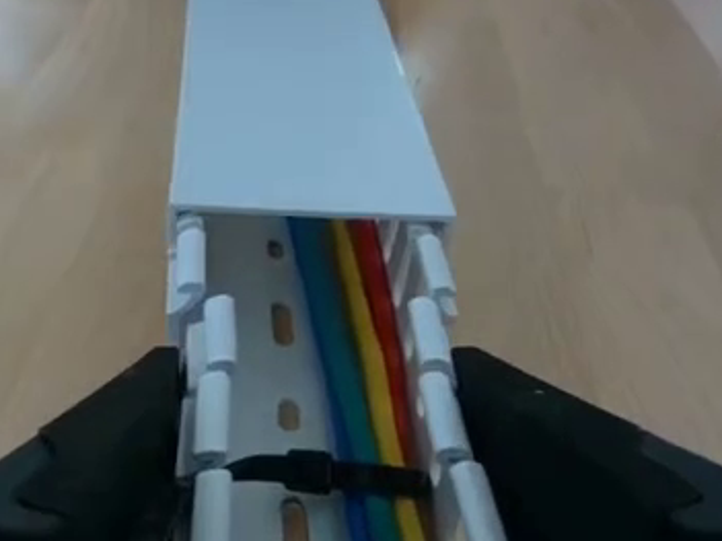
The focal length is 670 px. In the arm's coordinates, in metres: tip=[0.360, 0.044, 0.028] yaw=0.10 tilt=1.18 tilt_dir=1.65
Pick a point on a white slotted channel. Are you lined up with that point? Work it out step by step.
White slotted channel: pixel (200, 381)
Spot straight below the gripper: (313, 445)
Error right in the image: about -0.019 m
Error up in the image: about -0.010 m, after correcting for the viewing angle (in raw pixels, the point is above the landing spot)
Image right, in the arm's axes = (cos(yaw), sin(yaw)) = (cos(0.10), sin(0.10)) = (0.995, 0.100)
Image up, in the arm's axes = (-sin(yaw), cos(yaw)) = (-0.100, 0.995)
Move = error right * image right + error up * image up = -0.019 * (0.995, 0.100) + (-0.010) * (-0.100, 0.995) = (-0.018, -0.012) m
Target = tip + move = (0.360, 0.044) + (-0.018, -0.012) = (0.342, 0.032) m
Length of the move = sqrt((-0.018)^2 + (-0.012)^2) = 0.022 m
Lined up (within 0.02 m)? 0.022 >= 0.02, so no
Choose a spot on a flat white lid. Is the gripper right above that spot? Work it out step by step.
Flat white lid: pixel (297, 62)
Spot straight below the gripper: (313, 445)
Error right in the image: about -0.003 m
Error up in the image: about 0.076 m
Image right, in the arm's axes = (cos(yaw), sin(yaw)) = (cos(0.10), sin(0.10)) = (0.995, 0.100)
Image up, in the arm's axes = (-sin(yaw), cos(yaw)) = (-0.100, 0.995)
Move = error right * image right + error up * image up = -0.003 * (0.995, 0.100) + 0.076 * (-0.100, 0.995) = (-0.011, 0.075) m
Target = tip + move = (0.360, 0.044) + (-0.011, 0.075) = (0.349, 0.119) m
Length of the move = sqrt((-0.011)^2 + 0.075^2) = 0.076 m
Lined up (within 0.02 m)? 0.076 >= 0.02, so no
